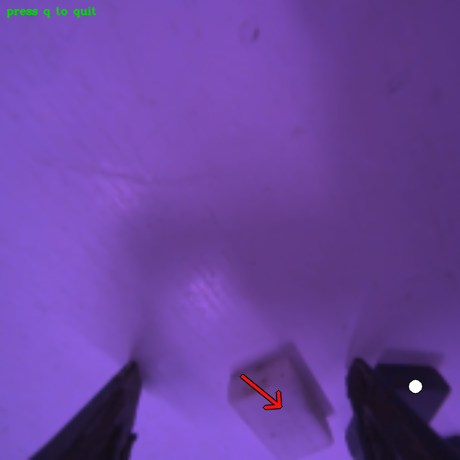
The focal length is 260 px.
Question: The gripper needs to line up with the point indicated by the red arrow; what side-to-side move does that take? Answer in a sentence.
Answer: The left/right gap between the gripper fingers and the point indicated by the red arrow measures 1.2 centimetres to the right.

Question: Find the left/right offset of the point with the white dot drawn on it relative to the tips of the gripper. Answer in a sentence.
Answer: Measured sideways from the fingers, the position of the point with the white dot drawn on it is 6.1 centimetres to the right.

